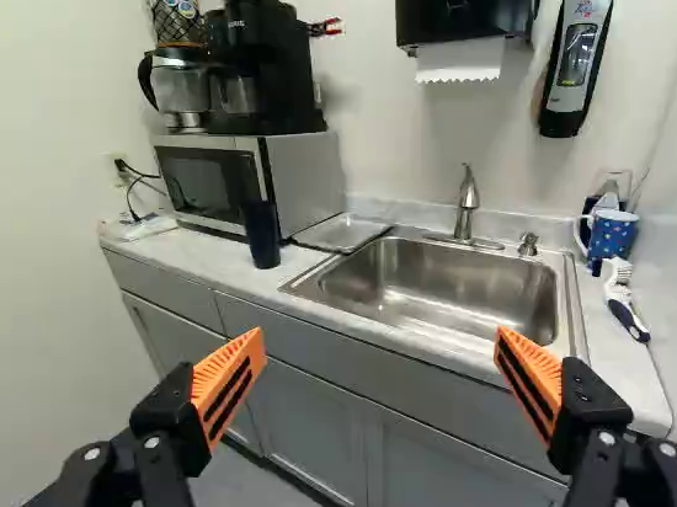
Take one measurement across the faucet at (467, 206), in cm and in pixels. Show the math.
True span ≈ 19.3 cm
Edge pixels: (463, 239), (472, 174)
Span in pixels = sqrt((472 - 463)^2 + (239 - 174)^2) = 66 px
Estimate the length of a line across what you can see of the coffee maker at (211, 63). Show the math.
True span ≈ 53.7 cm
Edge pixels: (140, 67), (309, 58)
Span in pixels = sqrt((309 - 140)^2 + (67 - 58)^2) = 169 px
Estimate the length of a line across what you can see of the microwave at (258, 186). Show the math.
True span ≈ 60.6 cm
Edge pixels: (167, 188), (343, 185)
Span in pixels = sqrt((343 - 167)^2 + (188 - 185)^2) = 176 px
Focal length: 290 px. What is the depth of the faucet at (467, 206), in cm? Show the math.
Depth = focal length * true span / span in pixels = 290 * 19.3 / 66 = 84.8 cm
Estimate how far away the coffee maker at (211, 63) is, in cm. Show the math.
Depth = focal length * true span / span in pixels = 290 * 53.7 / 169 = 92.1 cm
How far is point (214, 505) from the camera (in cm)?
102.1
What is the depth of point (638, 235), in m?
0.672
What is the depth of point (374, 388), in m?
0.627
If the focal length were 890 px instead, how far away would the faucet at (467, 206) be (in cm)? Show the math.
Depth = focal length * true span / span in pixels = 890 * 19.3 / 66 = 260.3 cm
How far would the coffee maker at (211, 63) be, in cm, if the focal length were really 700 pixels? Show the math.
Depth = focal length * true span / span in pixels = 700 * 53.7 / 169 = 222.4 cm
